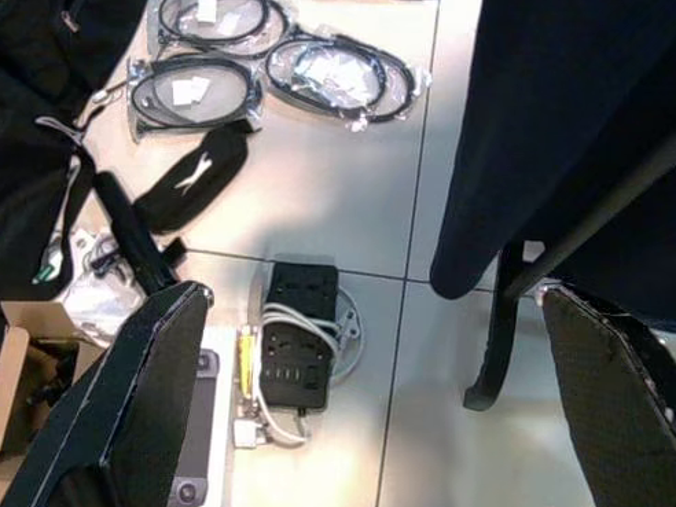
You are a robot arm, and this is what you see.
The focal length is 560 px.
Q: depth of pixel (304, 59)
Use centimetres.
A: 89.5
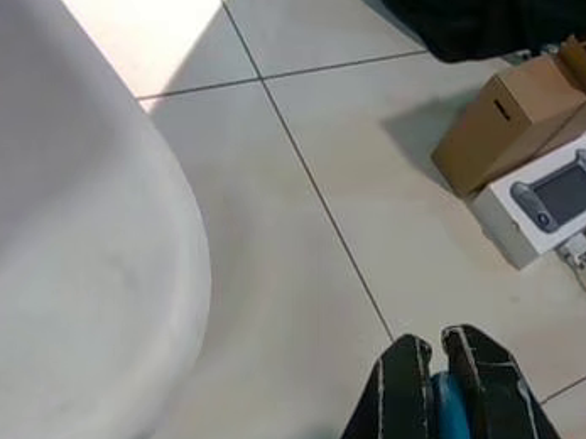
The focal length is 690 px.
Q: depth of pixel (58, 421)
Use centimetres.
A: 35.1
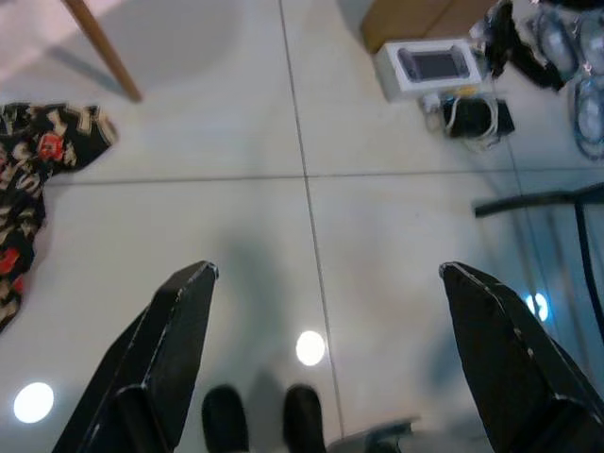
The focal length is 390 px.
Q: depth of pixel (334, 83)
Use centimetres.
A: 86.0
